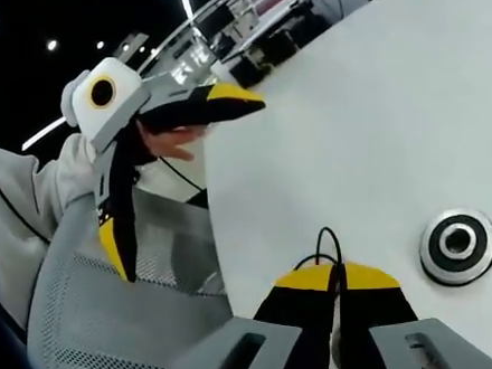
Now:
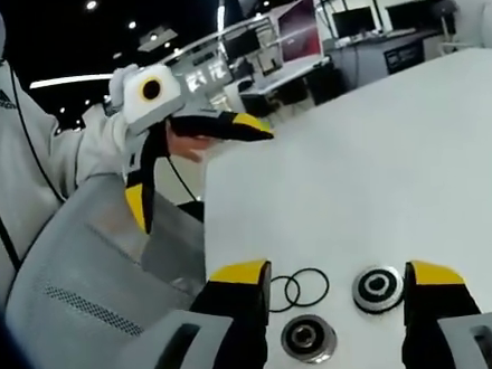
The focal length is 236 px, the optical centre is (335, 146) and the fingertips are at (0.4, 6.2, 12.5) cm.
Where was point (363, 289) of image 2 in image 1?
[437, 249]
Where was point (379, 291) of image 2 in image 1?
[463, 252]
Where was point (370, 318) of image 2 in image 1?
[452, 291]
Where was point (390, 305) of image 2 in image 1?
[481, 271]
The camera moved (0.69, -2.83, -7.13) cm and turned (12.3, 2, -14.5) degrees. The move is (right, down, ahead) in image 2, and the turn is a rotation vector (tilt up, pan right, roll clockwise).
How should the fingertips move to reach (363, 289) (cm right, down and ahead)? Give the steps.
Match in image 1: (437, 249)
Lens distortion: too large to triangulate
Depth by eye: about 16.0 cm
Right of the camera: about 2.3 cm
Down from the camera: about 11.2 cm
From the fingertips = (right, down, depth) - fingertips = (2.3, 11.2, 16.0) - (0.4, 6.2, 12.5) = (1.9, 5.0, 3.5) cm
Would closing now pinch that exact spot? no
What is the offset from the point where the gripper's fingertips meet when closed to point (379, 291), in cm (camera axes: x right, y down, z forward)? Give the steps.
Match in image 1: (463, 252)
Lens distortion: too large to triangulate
Depth by eye: about 15.3 cm
Right of the camera: about 3.4 cm
Down from the camera: about 11.0 cm
From the fingertips = (right, down, depth) - fingertips = (3.4, 11.0, 15.3) - (0.4, 6.2, 12.5) = (3.0, 4.8, 2.8) cm
Would closing now pinch that exact spot? no
